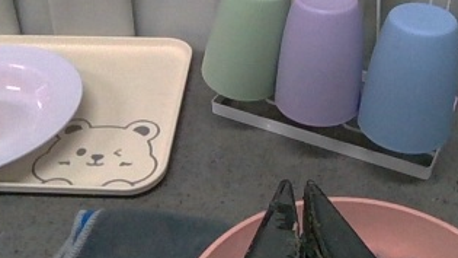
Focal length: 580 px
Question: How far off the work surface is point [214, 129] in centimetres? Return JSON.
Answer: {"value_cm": 0.0}

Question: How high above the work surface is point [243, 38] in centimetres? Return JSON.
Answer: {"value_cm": 11.9}

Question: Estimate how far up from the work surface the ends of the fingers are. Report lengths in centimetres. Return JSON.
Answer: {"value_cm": 28.7}

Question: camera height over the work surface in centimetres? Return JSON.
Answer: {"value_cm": 35.8}

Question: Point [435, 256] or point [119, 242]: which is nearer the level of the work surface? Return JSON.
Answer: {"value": "point [119, 242]"}

